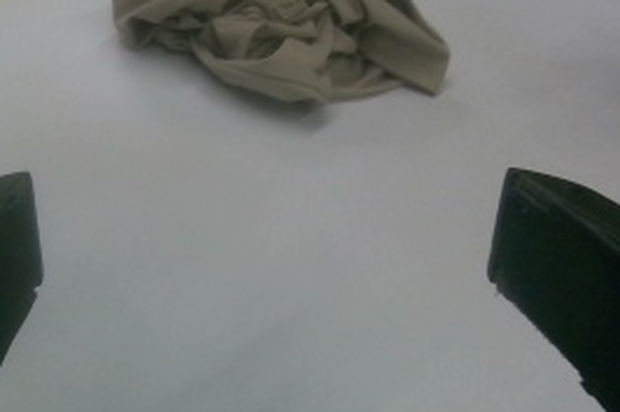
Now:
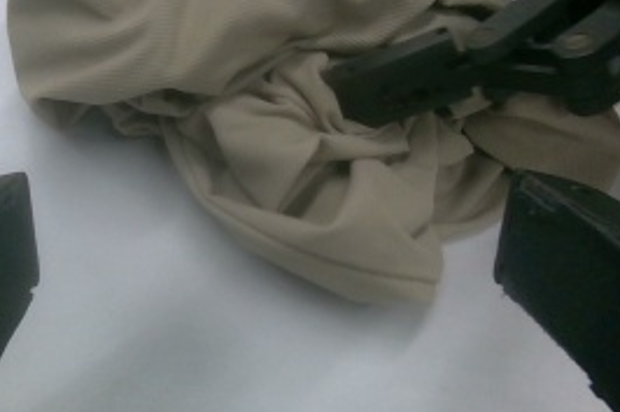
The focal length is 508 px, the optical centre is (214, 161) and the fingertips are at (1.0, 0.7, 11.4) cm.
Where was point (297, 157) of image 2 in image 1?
[250, 29]
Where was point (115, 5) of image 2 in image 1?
out of view
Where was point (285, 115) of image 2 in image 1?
[251, 19]
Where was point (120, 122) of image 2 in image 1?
[168, 39]
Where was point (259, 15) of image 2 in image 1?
out of view
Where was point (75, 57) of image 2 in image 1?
out of view
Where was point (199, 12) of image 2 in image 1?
out of view
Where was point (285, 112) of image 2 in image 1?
[251, 18]
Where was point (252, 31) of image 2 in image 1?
out of view
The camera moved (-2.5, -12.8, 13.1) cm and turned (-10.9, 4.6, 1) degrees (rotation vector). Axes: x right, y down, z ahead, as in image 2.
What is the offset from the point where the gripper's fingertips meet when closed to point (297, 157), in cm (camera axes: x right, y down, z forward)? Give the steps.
Same point in image 1: (250, 29)
Lens distortion: small
Corrected for the turn = (250, 29) rotated by (10.9, -4.6, -1) degrees = (207, -81)
Shift in y = -81 - 157 = -238 px
Pixels from centre = -81 - 161 = -242 px
Depth = (focal length * move down - pixels from centre * move ahead) / shift = (508 * (-12.8) - (-242) * 13.1) / (-238) = (-6502.4 - (-3170.2)) / (-238) = -3332.2 / (-238) = 14.0 cm
Right of the camera = (x - centre x) * depth / focal length = (297 - 214) * 14.0 / 508 = 2.3 cm
Down from the camera = (y - centre y) * depth / focal length = (157 - 161) * 14.0 / 508 = -0.1 cm
Offset = (right, down, depth) - fingertips = (2.3, -0.1, 14.0) - (1.0, 0.7, 11.4) = (1.3, -0.8, 2.6) cm
If I closed now, would that point be between the fingertips? no
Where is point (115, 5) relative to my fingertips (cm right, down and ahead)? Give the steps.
Same point in image 1: out of view, so can't triangulate
Depth by eye: about 15.2 cm
Right of the camera = (x - centre x) * depth / focal length = (115 - 214) * 15.2 / 508 = -3.0 cm
Down from the camera = (y - centre y) * depth / focal length = (5 - 161) * 15.2 / 508 = -4.7 cm
Offset = (right, down, depth) - fingertips = (-3.0, -4.7, 15.2) - (1.0, 0.7, 11.4) = (-4.0, -5.4, 3.8) cm
If I closed now, would that point be between the fingertips? no
